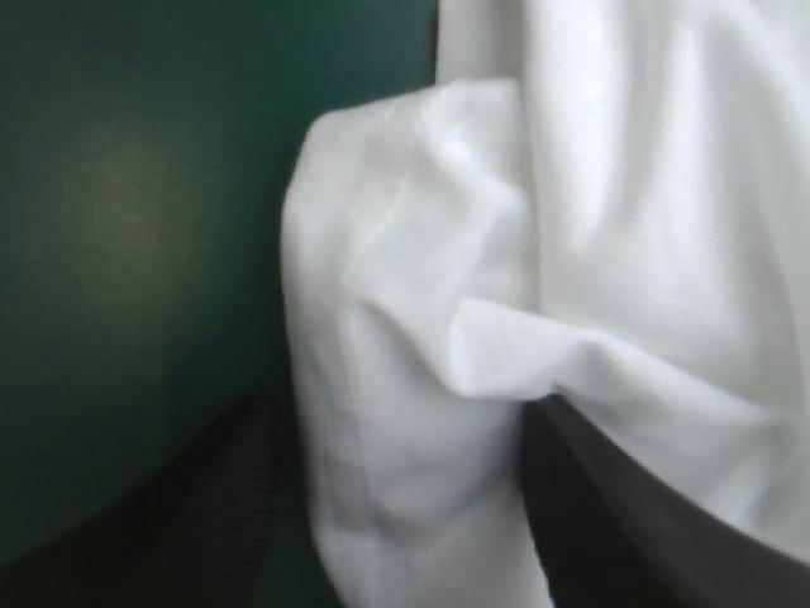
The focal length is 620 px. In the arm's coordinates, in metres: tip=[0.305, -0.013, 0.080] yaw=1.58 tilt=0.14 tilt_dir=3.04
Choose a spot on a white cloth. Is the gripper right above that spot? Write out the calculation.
White cloth: at (575, 221)
Going straight down, the gripper lands at: (408, 437)
Gap right in the picture: about 0.032 m
Gap up in the picture: about 0.040 m
Picture right, in the arm's axes = (cos(yaw), sin(yaw)) = (cos(1.58), sin(1.58)) = (-0.009, 1.000)
Picture up, in the arm's axes = (-sin(yaw), cos(yaw)) = (-1.000, -0.009)
Move = gap right * picture right + gap up * picture up = 0.032 * (-0.009, 1.000) + 0.040 * (-1.000, -0.009) = (-0.040, 0.032) m
New position = tip + move = (0.305, -0.013) + (-0.040, 0.032) = (0.265, 0.019) m
Length of the move = sqrt((-0.040)^2 + 0.032^2) = 0.051 m
Lined up (within 0.02 m)? 0.051 >= 0.02, so no
